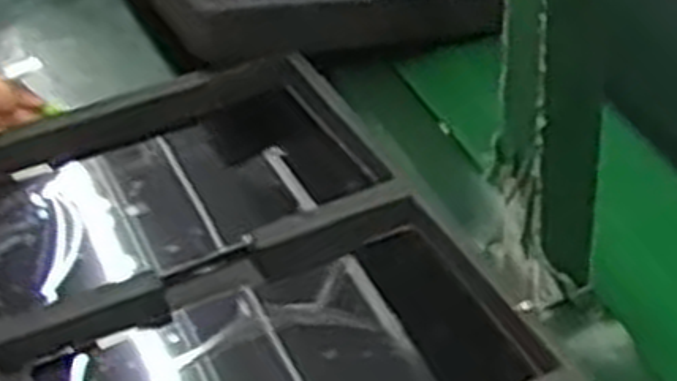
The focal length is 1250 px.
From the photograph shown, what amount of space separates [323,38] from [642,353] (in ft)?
1.091

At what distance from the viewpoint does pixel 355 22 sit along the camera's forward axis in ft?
2.946

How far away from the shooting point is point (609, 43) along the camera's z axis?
0.681 meters

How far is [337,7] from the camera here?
890mm

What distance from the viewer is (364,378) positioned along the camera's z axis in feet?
2.190

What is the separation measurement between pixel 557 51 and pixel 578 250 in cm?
12.5

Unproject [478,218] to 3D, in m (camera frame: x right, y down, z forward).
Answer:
(0.086, 0.017, 0.764)

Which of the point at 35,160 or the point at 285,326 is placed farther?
the point at 35,160

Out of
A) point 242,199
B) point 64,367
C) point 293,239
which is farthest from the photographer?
point 242,199

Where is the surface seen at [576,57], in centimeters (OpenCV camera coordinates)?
(12.9, -7.2, 67.2)

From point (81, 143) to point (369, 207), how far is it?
0.200 meters

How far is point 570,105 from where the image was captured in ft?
2.245

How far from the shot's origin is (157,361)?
0.680 metres

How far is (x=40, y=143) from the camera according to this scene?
805 millimetres

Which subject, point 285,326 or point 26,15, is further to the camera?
point 26,15

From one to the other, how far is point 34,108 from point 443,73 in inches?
11.65

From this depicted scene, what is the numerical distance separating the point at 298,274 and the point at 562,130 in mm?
182

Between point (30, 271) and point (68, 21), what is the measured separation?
28.6 centimetres

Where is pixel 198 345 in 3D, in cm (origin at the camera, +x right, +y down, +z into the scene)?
(-7.6, 8.5, 69.3)

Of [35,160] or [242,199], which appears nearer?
[35,160]

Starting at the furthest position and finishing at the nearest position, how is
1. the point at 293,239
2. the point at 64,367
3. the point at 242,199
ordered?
the point at 242,199, the point at 293,239, the point at 64,367

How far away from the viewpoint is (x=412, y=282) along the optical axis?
0.746 meters

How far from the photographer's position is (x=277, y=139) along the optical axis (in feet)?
2.877
